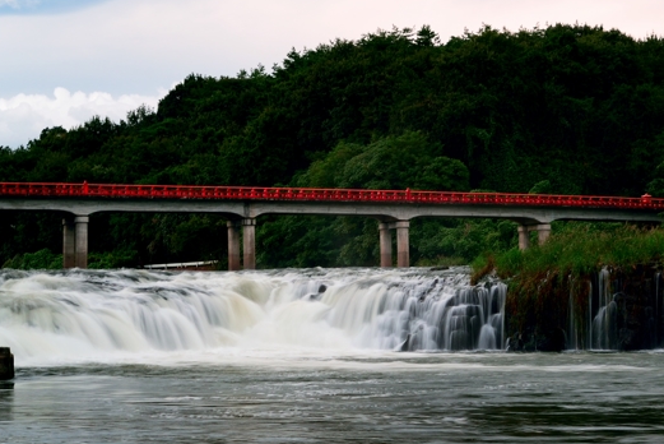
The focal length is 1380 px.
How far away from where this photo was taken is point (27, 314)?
41.8 metres

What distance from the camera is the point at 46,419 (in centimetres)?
1838

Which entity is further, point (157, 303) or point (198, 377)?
point (157, 303)

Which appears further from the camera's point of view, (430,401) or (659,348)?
(659,348)

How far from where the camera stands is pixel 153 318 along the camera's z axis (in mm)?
44605

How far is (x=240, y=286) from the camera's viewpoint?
171 feet

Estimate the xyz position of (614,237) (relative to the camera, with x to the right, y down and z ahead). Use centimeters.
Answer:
(908, 51, 4411)

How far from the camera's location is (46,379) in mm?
27687

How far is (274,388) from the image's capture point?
24554 mm

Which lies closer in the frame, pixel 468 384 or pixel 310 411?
pixel 310 411

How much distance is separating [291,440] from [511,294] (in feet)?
93.1

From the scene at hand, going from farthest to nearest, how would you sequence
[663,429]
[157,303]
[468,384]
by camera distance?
[157,303]
[468,384]
[663,429]

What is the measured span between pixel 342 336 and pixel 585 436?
32008 millimetres

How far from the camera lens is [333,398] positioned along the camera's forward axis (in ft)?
72.0

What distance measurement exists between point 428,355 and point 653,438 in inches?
929

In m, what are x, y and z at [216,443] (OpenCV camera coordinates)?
(-1.26, 2.40, 15.02)

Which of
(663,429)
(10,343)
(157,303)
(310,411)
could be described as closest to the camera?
(663,429)

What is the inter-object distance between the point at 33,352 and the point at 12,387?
14.2 meters

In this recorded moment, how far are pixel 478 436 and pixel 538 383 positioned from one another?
956cm

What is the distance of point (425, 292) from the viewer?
4624 cm

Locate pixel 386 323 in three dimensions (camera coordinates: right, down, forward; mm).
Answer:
(1831, 3383, 46080)

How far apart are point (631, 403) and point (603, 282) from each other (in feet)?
71.3

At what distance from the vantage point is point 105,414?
19.2m
